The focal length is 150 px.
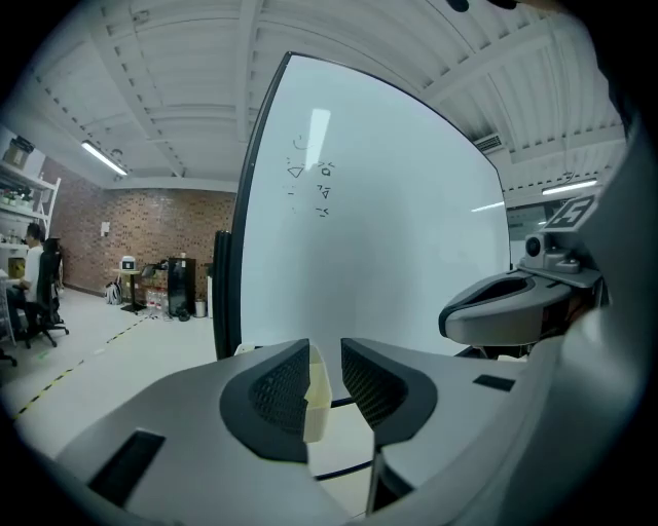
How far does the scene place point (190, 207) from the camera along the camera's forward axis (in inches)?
96.56

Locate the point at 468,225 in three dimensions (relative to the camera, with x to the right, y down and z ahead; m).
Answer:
(0.440, -0.109, 0.378)

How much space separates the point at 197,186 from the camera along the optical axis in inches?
99.32

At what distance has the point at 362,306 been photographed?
26.1 cm

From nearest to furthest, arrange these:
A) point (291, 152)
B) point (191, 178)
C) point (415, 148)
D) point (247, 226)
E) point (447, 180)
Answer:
point (247, 226)
point (291, 152)
point (415, 148)
point (447, 180)
point (191, 178)

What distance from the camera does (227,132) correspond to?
1632mm

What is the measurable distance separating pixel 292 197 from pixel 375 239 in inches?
6.32

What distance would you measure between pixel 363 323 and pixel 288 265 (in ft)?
0.541

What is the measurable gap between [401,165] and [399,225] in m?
0.147

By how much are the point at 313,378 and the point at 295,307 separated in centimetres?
10.4

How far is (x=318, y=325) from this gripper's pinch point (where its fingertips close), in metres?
0.140

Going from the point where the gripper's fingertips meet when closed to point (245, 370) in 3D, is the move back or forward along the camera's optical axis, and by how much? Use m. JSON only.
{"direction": "back", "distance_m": 0.050}

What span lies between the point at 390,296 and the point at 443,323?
0.568ft

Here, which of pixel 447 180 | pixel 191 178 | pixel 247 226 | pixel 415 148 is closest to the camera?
pixel 247 226

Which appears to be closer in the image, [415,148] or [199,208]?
[415,148]

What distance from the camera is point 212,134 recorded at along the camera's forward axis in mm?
1605

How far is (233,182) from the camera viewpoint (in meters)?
2.871

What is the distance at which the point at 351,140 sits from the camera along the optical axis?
0.265 metres

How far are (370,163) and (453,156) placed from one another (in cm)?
39.8

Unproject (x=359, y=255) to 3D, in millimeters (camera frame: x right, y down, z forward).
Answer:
(55, -9, 261)

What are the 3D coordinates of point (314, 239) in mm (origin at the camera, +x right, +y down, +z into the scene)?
(-20, -32, 240)

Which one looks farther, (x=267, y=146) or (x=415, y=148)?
(x=415, y=148)

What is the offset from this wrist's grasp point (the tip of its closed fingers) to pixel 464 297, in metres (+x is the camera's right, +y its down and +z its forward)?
(0.115, -0.020, 0.000)

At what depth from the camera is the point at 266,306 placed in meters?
0.217

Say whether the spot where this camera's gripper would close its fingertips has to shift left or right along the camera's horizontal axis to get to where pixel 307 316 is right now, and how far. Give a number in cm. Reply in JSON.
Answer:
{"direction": "left", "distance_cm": 3.8}

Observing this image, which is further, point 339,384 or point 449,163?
point 449,163

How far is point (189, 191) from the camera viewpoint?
2.438 metres
